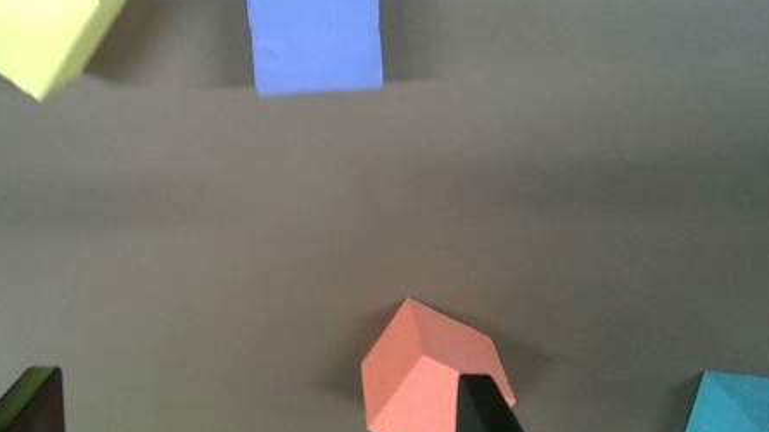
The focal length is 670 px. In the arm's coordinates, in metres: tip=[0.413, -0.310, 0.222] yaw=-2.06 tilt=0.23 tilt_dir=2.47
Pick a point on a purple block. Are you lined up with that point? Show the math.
Purple block: at (315, 23)
Spot straight below the gripper: (300, 138)
Error right in the picture ≈ 0.010 m
Error up in the picture ≈ 0.072 m
Picture right, in the arm's axes = (cos(yaw), sin(yaw)) = (cos(-2.06), sin(-2.06)) = (-0.470, -0.883)
Picture up, in the arm's axes = (-sin(yaw), cos(yaw)) = (0.883, -0.470)
Move = error right × picture right + error up × picture up = 0.010 × (-0.470, -0.883) + 0.072 × (0.883, -0.470) = (0.059, -0.043) m
Goal = tip + move = (0.413, -0.310) + (0.059, -0.043) = (0.472, -0.353) m
Length of the move = √(0.059² + (-0.043)²) = 0.073 m
Lined up (within 0.02 m)? 0.073 ≥ 0.02, so no
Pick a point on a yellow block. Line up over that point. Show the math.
Yellow block: at (26, 2)
Spot straight below the gripper: (300, 138)
Error right in the picture ≈ -0.121 m
Error up in the picture ≈ 0.084 m
Picture right, in the arm's axes = (cos(yaw), sin(yaw)) = (cos(-2.06), sin(-2.06)) = (-0.470, -0.883)
Picture up, in the arm's axes = (-sin(yaw), cos(yaw)) = (0.883, -0.470)
Move = error right × picture right + error up × picture up = -0.121 × (-0.470, -0.883) + 0.084 × (0.883, -0.470) = (0.131, 0.067) m
Goal = tip + move = (0.413, -0.310) + (0.131, 0.067) = (0.544, -0.243) m
Length of the move = √(0.131² + 0.067²) = 0.147 m
Lined up already (within 0.02 m)? 0.147 ≥ 0.02, so no
